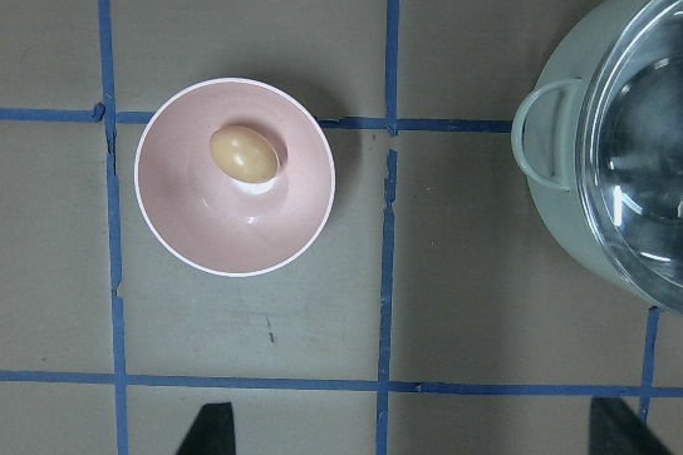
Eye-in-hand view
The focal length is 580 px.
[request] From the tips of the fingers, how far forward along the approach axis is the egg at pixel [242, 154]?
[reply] 31.0 centimeters
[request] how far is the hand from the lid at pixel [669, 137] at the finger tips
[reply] 37.7 centimeters
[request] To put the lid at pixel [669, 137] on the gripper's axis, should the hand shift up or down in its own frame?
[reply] up
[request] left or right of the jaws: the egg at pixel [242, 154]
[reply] left
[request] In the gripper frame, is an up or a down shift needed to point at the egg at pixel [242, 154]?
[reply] up
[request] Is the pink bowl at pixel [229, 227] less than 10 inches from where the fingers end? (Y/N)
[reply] N
